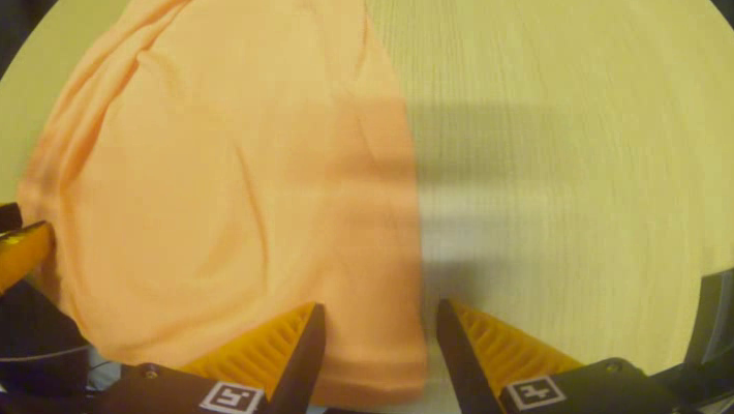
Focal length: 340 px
Estimate the distance between the camera and the point at x=320, y=30.
A: 173 millimetres B: 92 millimetres
A: 173 millimetres
closer to camera: the point at x=497, y=117 or the point at x=553, y=292?
A: the point at x=497, y=117 B: the point at x=553, y=292
B: the point at x=553, y=292
How far into the scene is the point at x=600, y=215, counting from the camera?
A: 281 millimetres B: 139 millimetres C: 569 millimetres
B: 139 millimetres
What is the distance between the camera and the point at x=279, y=287?
A: 36 millimetres B: 90 millimetres C: 57 millimetres D: 143 millimetres
D: 143 millimetres
depth of the point at x=606, y=29
A: 782 millimetres B: 465 millimetres C: 165 millimetres D: 277 millimetres
C: 165 millimetres
Between the point at x=489, y=60 and the point at x=497, y=117, what's the distance?
A: 72 millimetres B: 44 millimetres
B: 44 millimetres
Let me know the depth of the point at x=489, y=60.
A: 77 millimetres B: 773 millimetres C: 358 millimetres D: 166 millimetres
D: 166 millimetres
